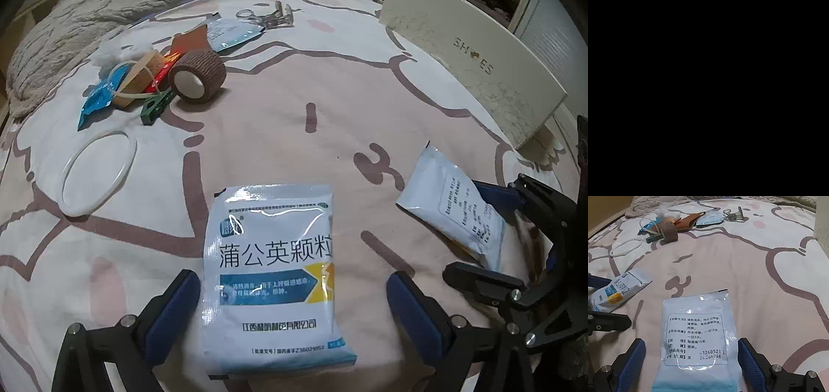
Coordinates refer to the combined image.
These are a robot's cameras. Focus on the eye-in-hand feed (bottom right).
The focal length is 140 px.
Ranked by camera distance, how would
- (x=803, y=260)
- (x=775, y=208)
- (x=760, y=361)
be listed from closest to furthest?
1. (x=760, y=361)
2. (x=803, y=260)
3. (x=775, y=208)

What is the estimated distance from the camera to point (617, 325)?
4.34 inches

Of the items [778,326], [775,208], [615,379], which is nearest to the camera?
[615,379]

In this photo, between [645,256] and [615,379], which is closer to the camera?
[615,379]

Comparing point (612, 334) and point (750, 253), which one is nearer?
point (612, 334)

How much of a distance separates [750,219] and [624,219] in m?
0.455

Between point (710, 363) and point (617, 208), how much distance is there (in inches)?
45.63

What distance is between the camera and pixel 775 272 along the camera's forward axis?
15.4cm

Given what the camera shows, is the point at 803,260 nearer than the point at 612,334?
No

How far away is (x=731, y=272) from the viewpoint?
16.0cm

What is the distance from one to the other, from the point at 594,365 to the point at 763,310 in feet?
0.555

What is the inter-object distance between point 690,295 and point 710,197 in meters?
0.581

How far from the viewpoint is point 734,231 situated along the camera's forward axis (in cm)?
24.4

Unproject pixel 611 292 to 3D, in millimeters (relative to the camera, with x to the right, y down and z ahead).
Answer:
(-123, -4, 146)

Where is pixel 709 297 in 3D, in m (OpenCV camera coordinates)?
(0.001, 0.003, 0.137)

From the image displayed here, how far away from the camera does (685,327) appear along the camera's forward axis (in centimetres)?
11.0

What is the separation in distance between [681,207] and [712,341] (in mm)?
503

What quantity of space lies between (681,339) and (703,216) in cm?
31.1

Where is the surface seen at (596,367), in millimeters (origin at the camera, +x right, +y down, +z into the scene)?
(-103, 68, 84)

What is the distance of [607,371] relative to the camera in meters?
0.055

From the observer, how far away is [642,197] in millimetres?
439

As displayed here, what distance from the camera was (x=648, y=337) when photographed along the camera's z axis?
111mm

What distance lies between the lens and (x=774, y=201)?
0.367 m
